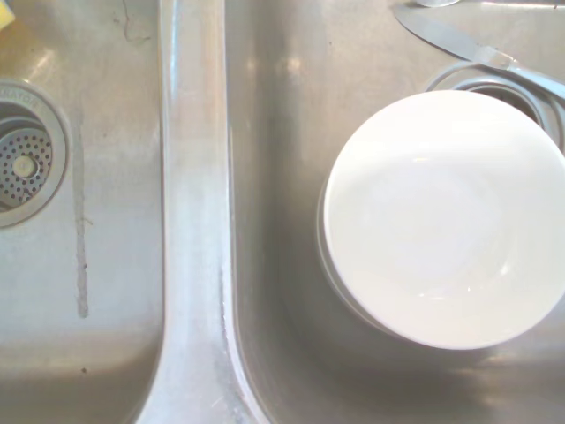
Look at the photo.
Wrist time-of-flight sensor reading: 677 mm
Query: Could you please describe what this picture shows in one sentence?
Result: A stainless steel double sink is seen from above, with stacked white dishes and a knife in the right basin and a drain strainer in the left one.
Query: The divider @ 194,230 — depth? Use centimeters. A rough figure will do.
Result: 22
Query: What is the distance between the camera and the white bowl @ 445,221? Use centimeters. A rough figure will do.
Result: 34
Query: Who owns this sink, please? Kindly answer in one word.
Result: Unknown
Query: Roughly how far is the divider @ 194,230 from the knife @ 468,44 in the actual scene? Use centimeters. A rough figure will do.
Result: 30
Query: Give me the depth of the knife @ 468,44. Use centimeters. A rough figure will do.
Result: 42
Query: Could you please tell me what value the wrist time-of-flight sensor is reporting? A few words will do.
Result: It reads 677 mm.
